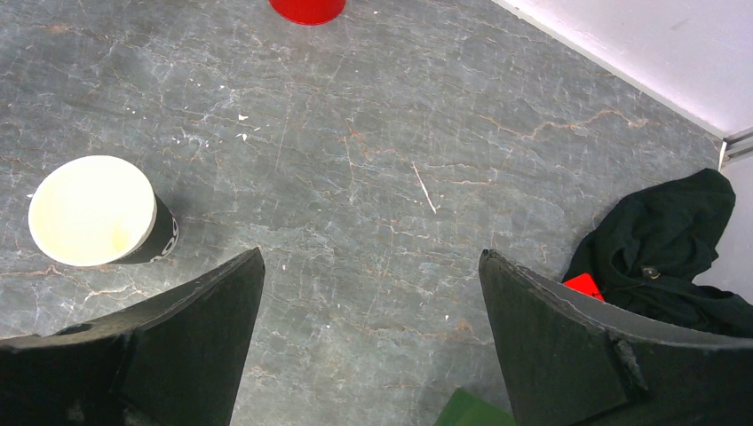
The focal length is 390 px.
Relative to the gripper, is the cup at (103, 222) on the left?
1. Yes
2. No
1
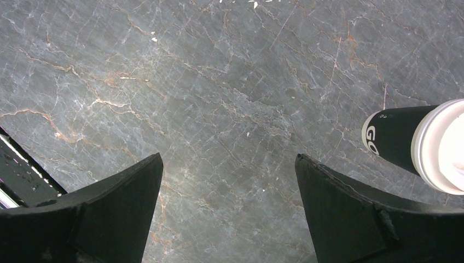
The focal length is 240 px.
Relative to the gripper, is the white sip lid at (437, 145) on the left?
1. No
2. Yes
1
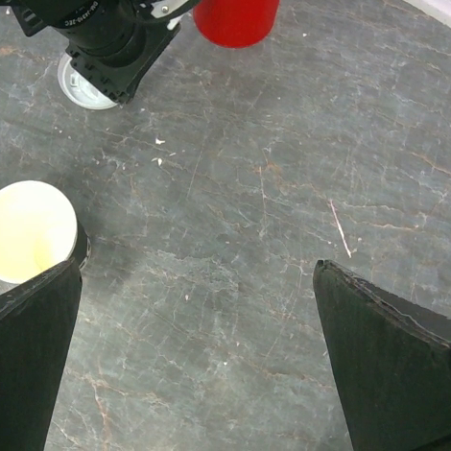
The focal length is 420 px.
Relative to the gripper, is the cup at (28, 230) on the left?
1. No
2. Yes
2
